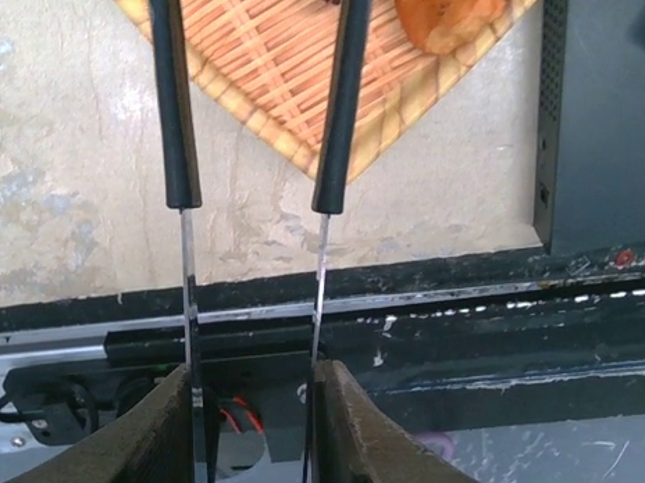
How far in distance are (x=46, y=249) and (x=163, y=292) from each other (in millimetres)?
66

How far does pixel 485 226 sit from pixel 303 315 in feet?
0.38

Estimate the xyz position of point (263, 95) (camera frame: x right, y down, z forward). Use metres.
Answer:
(-0.023, -0.057, 0.237)

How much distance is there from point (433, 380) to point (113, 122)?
0.805 ft

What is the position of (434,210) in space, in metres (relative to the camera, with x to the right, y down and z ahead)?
(0.056, -0.016, 0.307)

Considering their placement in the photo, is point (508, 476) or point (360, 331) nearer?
point (360, 331)

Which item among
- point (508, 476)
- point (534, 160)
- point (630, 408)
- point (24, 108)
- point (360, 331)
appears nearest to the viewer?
point (24, 108)

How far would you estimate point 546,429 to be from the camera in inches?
16.26

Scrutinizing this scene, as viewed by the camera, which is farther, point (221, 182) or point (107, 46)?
point (221, 182)

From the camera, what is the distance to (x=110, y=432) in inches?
3.77

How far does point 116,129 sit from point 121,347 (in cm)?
14.1

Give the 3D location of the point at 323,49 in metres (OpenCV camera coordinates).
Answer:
(0.000, -0.075, 0.236)

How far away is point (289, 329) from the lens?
0.35 meters

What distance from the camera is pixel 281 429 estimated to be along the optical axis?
396 mm

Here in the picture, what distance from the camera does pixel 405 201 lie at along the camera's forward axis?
0.30m

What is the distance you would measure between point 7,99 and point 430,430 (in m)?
0.32

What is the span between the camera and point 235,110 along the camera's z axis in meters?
0.23

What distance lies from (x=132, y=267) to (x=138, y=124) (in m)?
0.09

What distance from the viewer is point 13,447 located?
396 mm

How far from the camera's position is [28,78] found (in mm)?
253

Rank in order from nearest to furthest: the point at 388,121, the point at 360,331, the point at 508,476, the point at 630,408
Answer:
the point at 388,121 → the point at 360,331 → the point at 630,408 → the point at 508,476

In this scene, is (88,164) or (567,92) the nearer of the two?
(567,92)

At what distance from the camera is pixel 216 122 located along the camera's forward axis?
0.27 metres
